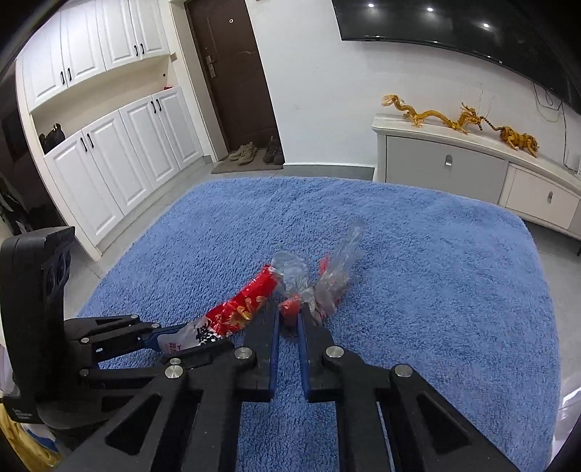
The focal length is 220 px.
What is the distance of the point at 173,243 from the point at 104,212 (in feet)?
5.34

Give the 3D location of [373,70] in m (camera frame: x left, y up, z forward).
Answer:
(-0.417, 0.884, 0.752)

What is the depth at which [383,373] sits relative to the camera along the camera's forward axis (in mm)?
68

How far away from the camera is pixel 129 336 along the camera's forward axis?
0.427 feet

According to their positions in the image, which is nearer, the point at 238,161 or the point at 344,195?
the point at 344,195

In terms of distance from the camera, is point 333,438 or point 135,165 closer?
point 333,438

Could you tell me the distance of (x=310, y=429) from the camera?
0.11 metres

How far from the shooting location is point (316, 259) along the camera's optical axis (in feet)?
0.69

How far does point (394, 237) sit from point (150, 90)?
2352 millimetres

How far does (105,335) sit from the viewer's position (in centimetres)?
11.6

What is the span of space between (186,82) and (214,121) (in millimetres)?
536

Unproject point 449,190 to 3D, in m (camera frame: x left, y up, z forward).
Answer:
(-0.707, 0.274, 0.759)

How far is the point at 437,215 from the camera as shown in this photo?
215 millimetres

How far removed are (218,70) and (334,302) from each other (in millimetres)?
2310

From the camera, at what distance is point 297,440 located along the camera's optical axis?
104 mm

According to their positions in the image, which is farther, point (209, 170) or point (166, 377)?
point (209, 170)

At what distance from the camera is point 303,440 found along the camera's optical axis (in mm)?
103
